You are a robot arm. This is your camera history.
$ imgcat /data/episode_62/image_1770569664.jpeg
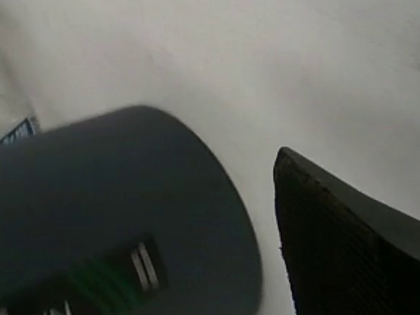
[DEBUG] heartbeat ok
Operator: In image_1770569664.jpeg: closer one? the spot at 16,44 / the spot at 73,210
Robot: spot at 73,210
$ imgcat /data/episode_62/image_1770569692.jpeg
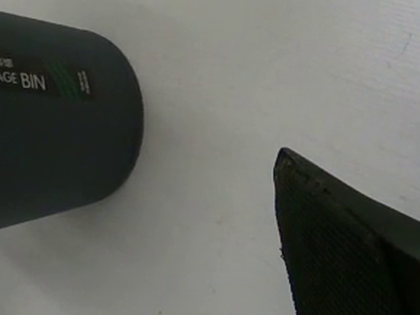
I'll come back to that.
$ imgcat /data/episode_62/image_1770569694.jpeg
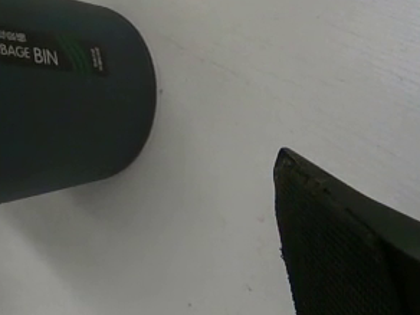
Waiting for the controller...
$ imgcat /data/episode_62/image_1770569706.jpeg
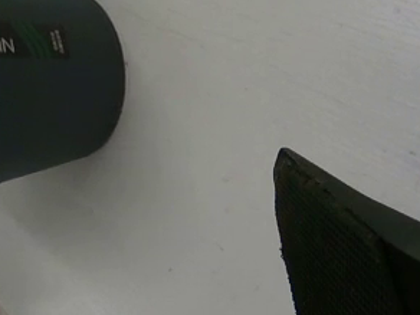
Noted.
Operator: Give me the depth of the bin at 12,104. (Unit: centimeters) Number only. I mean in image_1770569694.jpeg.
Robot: 32.1
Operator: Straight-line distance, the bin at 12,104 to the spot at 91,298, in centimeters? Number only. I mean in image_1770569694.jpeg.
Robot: 26.3
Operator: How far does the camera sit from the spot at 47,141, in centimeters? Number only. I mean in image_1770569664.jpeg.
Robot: 29.2
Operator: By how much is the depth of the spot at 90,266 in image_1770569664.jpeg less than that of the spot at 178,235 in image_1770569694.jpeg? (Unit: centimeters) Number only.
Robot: 21.2
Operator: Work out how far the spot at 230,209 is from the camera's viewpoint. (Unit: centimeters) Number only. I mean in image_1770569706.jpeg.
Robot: 41.8
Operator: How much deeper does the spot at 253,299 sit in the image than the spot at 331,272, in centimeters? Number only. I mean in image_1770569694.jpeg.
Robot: 31.8
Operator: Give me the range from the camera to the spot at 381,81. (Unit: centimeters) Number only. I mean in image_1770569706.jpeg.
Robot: 33.5
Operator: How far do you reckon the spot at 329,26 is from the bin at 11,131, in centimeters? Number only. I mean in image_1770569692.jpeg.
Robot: 21.6
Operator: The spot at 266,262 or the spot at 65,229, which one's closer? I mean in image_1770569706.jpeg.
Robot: spot at 266,262
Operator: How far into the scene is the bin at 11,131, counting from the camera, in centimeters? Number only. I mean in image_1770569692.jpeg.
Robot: 34.0
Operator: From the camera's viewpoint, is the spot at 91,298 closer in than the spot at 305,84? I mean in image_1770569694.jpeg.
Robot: nope
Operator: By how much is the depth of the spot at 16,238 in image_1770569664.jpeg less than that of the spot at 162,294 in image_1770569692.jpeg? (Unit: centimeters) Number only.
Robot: 22.9
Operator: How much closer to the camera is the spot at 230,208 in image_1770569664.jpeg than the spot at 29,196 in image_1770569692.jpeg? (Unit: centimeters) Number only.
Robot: 7.1
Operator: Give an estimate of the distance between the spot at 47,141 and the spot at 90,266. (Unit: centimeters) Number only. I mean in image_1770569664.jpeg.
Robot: 7.8
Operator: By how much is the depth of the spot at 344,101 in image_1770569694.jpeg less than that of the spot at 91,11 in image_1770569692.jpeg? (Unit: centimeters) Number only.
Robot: 11.4
